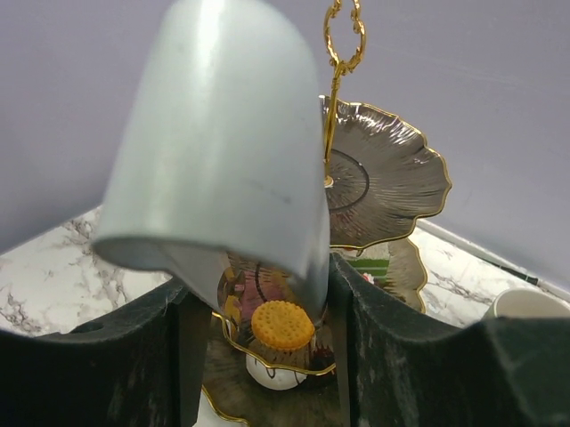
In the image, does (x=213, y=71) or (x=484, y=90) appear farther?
(x=484, y=90)

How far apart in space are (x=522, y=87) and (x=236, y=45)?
0.45 metres

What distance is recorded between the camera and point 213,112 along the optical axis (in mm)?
78

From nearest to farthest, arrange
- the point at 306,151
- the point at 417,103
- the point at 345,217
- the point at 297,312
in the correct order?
the point at 306,151, the point at 345,217, the point at 297,312, the point at 417,103

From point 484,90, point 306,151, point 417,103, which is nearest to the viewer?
point 306,151

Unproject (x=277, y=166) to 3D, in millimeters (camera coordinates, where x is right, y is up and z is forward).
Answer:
(-3, 12, 86)

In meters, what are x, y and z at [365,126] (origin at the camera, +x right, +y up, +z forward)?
(0.063, 0.073, 0.283)

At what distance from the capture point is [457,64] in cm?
44.1

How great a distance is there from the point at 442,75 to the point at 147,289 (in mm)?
481

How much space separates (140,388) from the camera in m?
0.07

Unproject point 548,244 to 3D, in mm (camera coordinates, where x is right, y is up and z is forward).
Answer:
(355, -38, 470)

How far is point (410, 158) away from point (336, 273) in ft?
0.54

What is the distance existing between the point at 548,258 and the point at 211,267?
53.0 cm

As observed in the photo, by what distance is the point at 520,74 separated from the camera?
40.2cm

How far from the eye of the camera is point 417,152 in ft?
0.84

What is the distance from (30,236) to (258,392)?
0.46 metres

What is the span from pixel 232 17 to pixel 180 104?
2.8cm

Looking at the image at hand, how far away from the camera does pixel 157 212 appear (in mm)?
72

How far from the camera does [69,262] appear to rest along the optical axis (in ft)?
1.59

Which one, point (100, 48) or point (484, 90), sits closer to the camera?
point (484, 90)

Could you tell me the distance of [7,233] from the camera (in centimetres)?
52.9

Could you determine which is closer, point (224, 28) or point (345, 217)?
point (224, 28)

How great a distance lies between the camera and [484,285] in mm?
477
